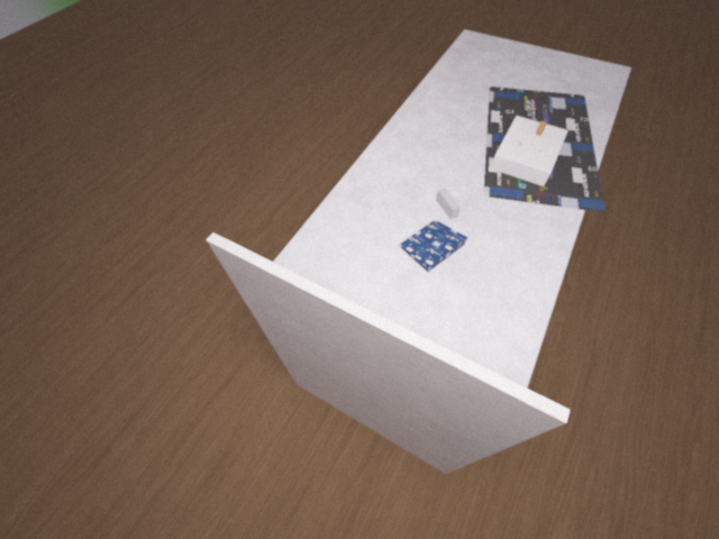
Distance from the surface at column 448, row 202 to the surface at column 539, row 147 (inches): 13.7
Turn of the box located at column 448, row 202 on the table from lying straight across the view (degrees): 67
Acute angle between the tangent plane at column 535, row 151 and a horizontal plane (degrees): 0
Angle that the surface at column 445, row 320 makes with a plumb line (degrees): 90
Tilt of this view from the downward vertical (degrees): 33
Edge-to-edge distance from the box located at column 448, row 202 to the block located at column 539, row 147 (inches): 7.5
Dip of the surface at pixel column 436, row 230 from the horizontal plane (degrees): 15
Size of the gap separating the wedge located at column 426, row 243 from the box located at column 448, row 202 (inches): 1.1
